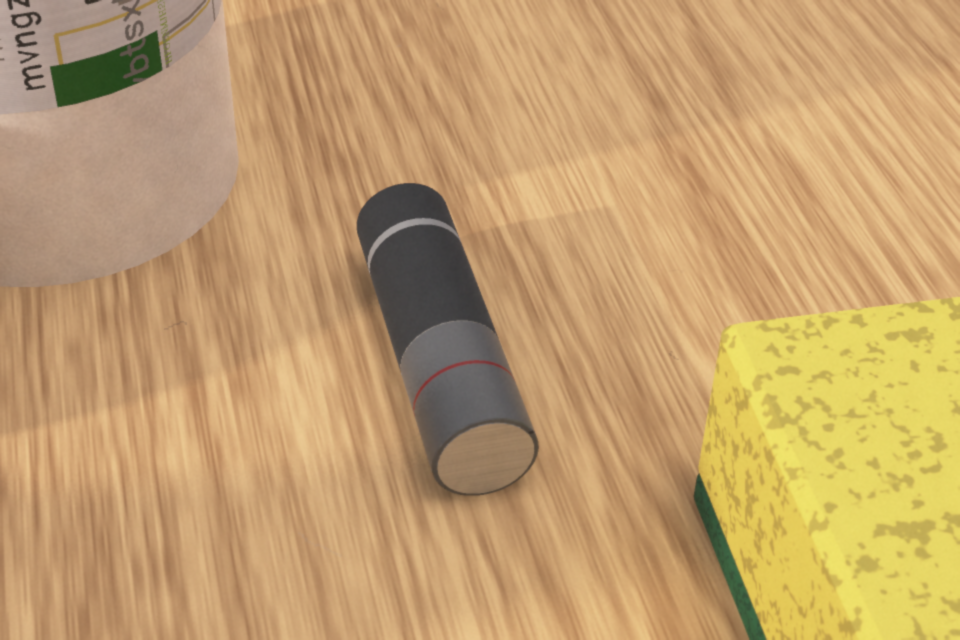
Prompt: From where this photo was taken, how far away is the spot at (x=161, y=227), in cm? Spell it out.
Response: thirty centimetres

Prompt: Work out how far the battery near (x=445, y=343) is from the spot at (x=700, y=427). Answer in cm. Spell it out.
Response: five centimetres

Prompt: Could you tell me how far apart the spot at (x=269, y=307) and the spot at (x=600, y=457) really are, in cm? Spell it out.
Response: seven centimetres

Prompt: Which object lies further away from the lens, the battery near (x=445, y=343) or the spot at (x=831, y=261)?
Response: the spot at (x=831, y=261)

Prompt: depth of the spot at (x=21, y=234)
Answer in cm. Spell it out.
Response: twenty-nine centimetres

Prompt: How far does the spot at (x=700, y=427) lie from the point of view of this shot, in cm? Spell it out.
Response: twenty-eight centimetres

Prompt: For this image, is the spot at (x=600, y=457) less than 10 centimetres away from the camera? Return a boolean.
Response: false

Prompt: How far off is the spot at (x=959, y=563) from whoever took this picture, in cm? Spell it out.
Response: twenty centimetres

